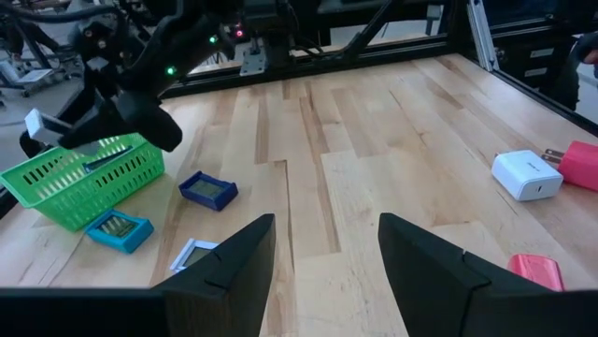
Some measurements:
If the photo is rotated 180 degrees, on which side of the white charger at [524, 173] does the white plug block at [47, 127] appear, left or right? right
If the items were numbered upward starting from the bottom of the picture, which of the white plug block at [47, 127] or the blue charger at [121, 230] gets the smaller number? the blue charger
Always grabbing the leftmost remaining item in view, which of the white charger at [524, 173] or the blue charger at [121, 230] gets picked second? the white charger
